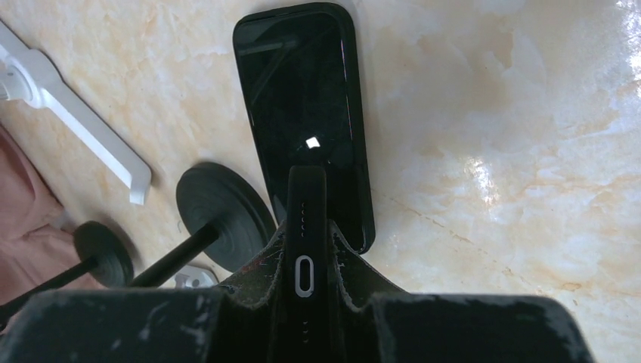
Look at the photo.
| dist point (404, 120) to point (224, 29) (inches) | 5.0 |
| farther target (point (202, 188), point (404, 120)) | point (202, 188) |
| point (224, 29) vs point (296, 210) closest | point (296, 210) |
